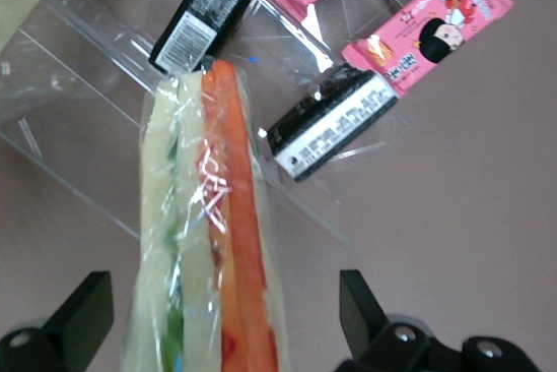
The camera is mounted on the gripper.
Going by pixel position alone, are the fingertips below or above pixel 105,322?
Above.
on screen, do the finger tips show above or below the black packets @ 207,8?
Below.
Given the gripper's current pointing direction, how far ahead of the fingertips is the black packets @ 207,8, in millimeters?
63 mm.
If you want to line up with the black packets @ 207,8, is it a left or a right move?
Left.
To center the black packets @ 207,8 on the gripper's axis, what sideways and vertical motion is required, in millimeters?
Left by 15 mm and up by 114 mm.
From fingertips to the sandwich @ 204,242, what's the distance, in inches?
0.7 in.
